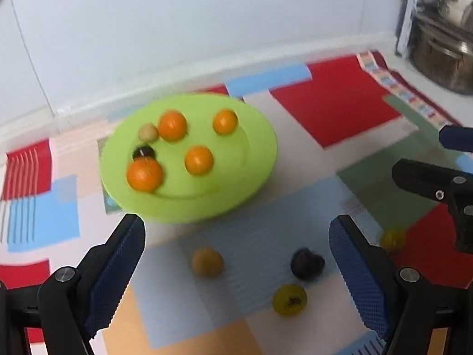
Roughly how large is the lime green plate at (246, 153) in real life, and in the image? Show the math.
Actual size ≈ 21.5 cm
Edge pixels: (101, 178), (275, 136)
Size in pixels = √((275 − 101)² + (178 − 136)²) = 179 px
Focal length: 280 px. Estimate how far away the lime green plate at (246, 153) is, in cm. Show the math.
Distance = focal length × actual size / size in pixels = 280 × 21.5 / 179 = 33.6 cm
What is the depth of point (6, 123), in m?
0.327
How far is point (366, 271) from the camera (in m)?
0.074
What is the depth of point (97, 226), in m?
0.272
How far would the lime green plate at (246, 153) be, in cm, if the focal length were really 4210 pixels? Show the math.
Distance = focal length × actual size / size in pixels = 4210 × 21.5 / 179 = 505.7 cm
